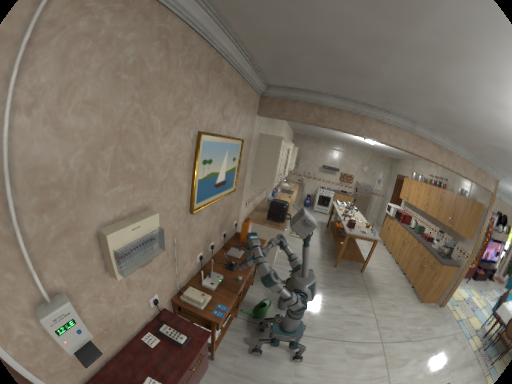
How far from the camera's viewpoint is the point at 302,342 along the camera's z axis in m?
1.597

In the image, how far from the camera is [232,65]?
121.7 cm

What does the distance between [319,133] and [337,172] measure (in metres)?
2.012

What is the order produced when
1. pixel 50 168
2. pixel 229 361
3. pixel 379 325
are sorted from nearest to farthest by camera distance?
pixel 50 168, pixel 229 361, pixel 379 325

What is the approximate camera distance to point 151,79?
24.28 inches

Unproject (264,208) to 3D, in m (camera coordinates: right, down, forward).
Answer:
(0.150, 0.292, 3.248)

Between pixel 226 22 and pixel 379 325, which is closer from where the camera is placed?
pixel 226 22

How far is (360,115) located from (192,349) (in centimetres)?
263.8

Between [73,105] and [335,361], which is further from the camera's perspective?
[335,361]

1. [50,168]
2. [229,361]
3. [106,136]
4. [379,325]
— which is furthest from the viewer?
[379,325]

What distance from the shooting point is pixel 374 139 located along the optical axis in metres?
1.794

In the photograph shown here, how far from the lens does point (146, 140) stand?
28.26 inches

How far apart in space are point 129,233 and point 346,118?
2.231 meters

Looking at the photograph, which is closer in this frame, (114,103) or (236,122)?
(114,103)

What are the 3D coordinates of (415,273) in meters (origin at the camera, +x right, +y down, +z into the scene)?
(3.285, 1.679, 2.522)

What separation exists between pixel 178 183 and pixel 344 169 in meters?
6.729

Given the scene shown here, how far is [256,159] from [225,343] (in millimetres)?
2308

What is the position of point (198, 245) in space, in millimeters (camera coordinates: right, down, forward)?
(-487, 453, 1465)

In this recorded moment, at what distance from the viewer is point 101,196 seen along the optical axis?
0.543 metres

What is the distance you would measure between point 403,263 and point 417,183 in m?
2.118

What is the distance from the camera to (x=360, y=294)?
8.052ft

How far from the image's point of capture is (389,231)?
4.260 meters

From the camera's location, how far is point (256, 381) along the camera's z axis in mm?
1081
